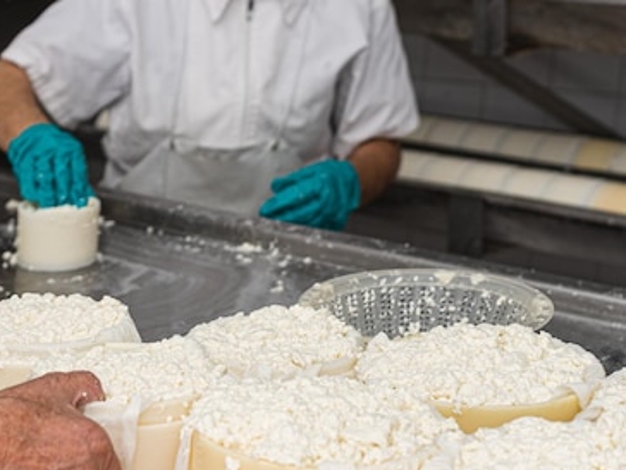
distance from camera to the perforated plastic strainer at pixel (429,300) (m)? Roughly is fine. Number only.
2.08
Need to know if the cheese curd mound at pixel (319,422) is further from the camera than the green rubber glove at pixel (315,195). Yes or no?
no
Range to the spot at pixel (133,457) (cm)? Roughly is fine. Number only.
163
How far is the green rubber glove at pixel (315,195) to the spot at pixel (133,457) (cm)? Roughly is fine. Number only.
99
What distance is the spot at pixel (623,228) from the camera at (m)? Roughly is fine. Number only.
2.75
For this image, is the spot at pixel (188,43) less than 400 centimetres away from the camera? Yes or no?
yes
